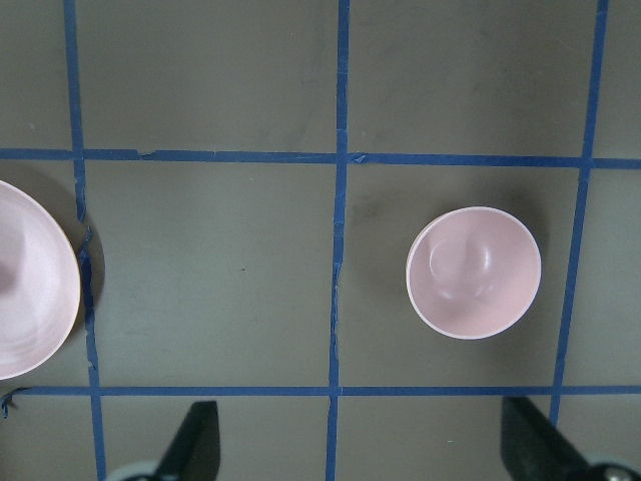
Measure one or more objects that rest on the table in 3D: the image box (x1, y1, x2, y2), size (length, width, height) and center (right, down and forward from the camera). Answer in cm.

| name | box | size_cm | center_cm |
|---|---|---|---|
| pink bowl | [406, 206, 541, 339] | [11.7, 10.6, 4.9] | [13.7, 2.9, 43.0] |

